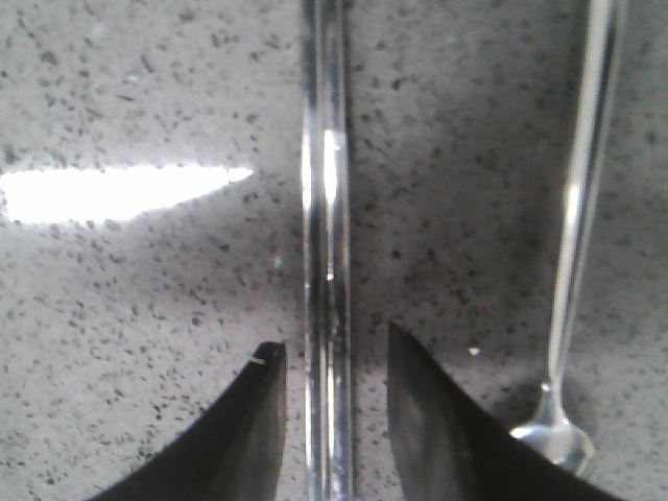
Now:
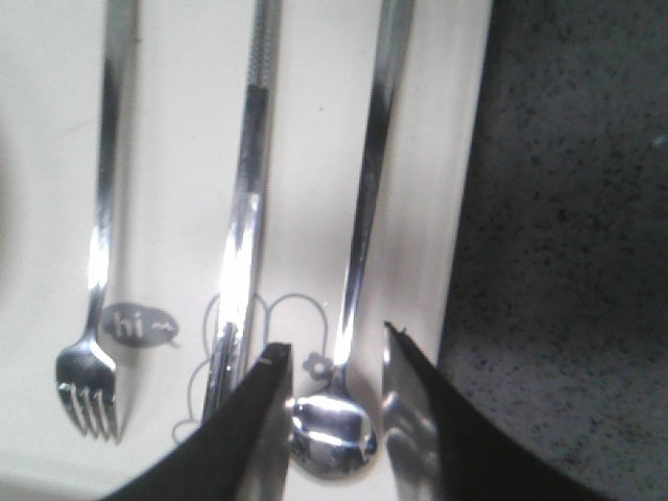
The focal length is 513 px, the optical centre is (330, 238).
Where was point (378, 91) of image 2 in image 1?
out of view
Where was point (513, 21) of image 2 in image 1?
out of view
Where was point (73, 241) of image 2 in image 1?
out of view
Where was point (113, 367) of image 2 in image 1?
out of view
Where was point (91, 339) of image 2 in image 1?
out of view
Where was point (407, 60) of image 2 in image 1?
out of view
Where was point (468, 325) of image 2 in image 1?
out of view
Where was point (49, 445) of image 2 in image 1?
out of view
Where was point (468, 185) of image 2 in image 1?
out of view
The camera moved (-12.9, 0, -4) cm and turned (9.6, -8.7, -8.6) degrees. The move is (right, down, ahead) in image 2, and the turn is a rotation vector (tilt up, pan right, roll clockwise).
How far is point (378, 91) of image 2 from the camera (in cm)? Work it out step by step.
Match in image 1: out of view, so can't triangulate
Depth ≈ 17.0 cm
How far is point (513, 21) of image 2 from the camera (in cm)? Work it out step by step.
Match in image 1: out of view, so can't triangulate
Depth ≈ 16.2 cm
